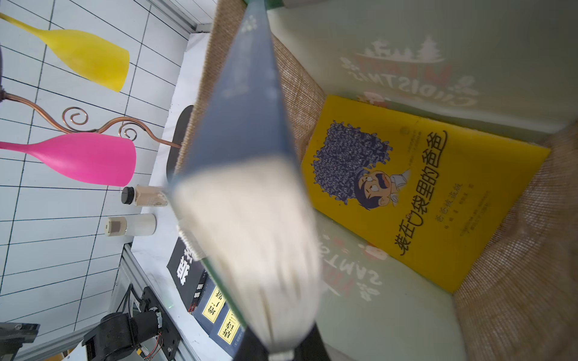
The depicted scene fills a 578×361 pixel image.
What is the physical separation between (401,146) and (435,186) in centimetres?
5.2

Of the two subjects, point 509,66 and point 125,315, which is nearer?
point 509,66

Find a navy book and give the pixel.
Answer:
(244,109)

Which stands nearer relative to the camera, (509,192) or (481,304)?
(481,304)

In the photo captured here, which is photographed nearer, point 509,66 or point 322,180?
point 509,66

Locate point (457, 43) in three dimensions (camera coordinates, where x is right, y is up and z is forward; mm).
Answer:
(101, 73, 116)

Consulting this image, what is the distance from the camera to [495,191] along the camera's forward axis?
18.8 cm

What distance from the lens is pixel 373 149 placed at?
249 mm

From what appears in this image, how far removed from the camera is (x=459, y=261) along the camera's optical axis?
199 millimetres

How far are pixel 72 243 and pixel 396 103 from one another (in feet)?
2.91

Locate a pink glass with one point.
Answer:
(78, 159)

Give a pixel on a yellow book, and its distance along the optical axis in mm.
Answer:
[422,193], 219 mm

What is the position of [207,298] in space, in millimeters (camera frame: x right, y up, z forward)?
(-146, -220, 403)

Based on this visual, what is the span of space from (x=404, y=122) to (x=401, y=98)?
3.6 centimetres

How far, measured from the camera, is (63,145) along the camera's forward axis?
0.30 meters

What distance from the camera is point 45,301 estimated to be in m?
0.60

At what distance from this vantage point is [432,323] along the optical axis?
0.16m

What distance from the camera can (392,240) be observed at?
232 mm

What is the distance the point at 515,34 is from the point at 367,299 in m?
0.18

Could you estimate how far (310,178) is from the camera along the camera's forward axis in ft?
0.97
